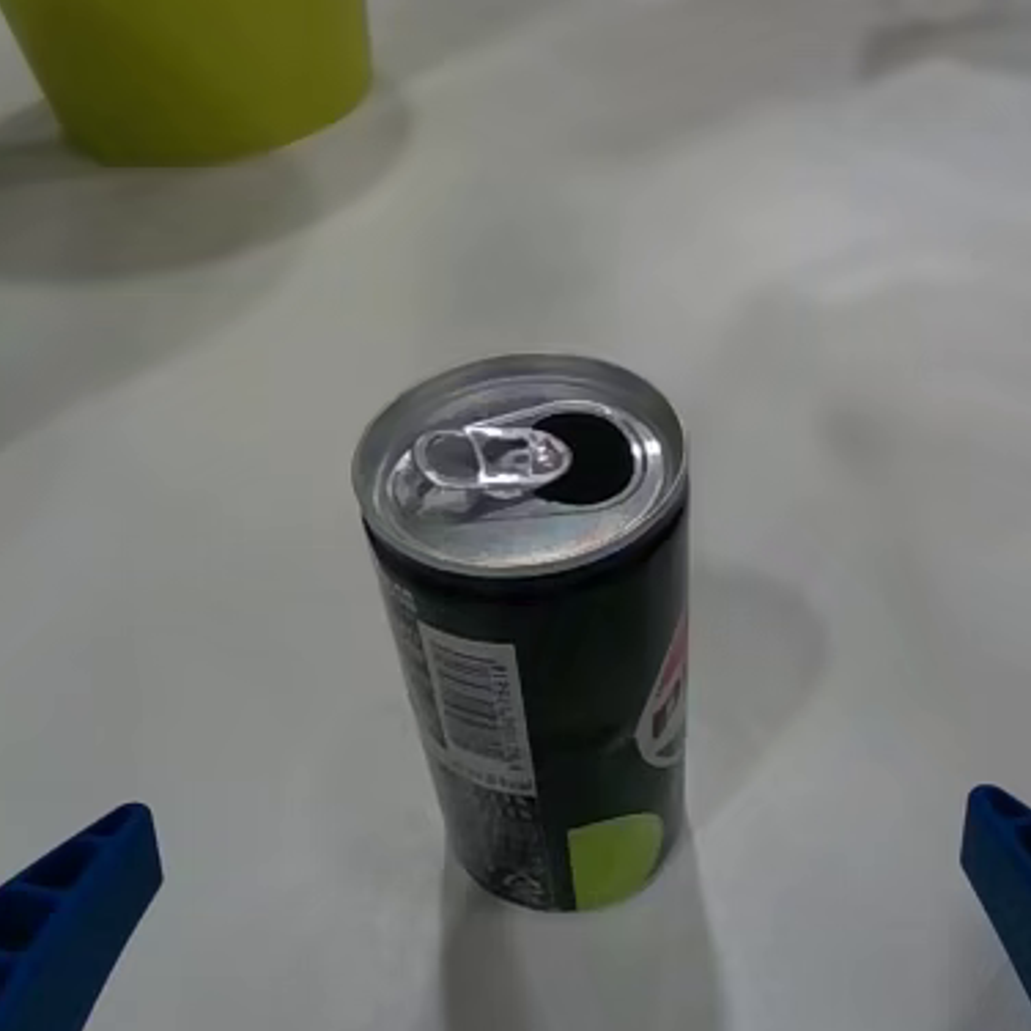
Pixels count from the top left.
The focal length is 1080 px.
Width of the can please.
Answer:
around 4.9cm
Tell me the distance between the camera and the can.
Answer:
around 15.4cm
